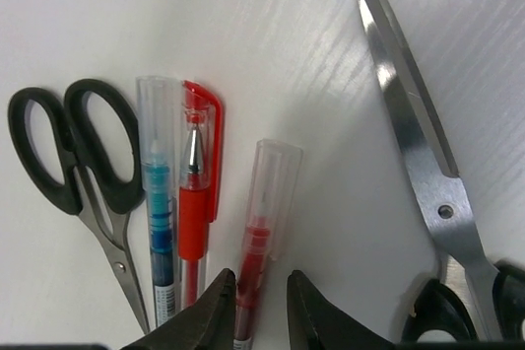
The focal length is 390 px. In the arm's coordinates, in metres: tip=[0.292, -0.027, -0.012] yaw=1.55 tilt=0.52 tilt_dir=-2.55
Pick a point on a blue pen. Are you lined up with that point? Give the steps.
Blue pen: at (158, 114)
Where the gripper would land: (261, 279)
Gap right in the picture ≈ -0.036 m
Gap up in the picture ≈ 0.060 m
Picture right, in the arm's axes = (cos(yaw), sin(yaw)) = (cos(1.55), sin(1.55)) = (0.021, 1.000)
Picture up, in the arm's axes = (-sin(yaw), cos(yaw)) = (-1.000, 0.021)
Move = gap right × picture right + gap up × picture up = -0.036 × (0.021, 1.000) + 0.060 × (-1.000, 0.021) = (-0.061, -0.035) m
Target = tip + move = (0.292, -0.027) + (-0.061, -0.035) = (0.231, -0.062) m
Distance to move = √((-0.061)² + (-0.035)²) = 0.070 m
Lined up (within 0.02 m)? 0.070 ≥ 0.02, so no
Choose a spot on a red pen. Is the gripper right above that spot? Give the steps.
Red pen: at (199, 171)
Where the gripper would land: (261, 279)
Gap right in the picture ≈ -0.021 m
Gap up in the picture ≈ 0.043 m
Picture right, in the arm's axes = (cos(yaw), sin(yaw)) = (cos(1.55), sin(1.55)) = (0.021, 1.000)
Picture up, in the arm's axes = (-sin(yaw), cos(yaw)) = (-1.000, 0.021)
Move = gap right × picture right + gap up × picture up = -0.021 × (0.021, 1.000) + 0.043 × (-1.000, 0.021) = (-0.043, -0.020) m
Target = tip + move = (0.292, -0.027) + (-0.043, -0.020) = (0.249, -0.047) m
Distance to move = √((-0.043)² + (-0.020)²) = 0.047 m
Lined up (within 0.02 m)? 0.047 ≥ 0.02, so no
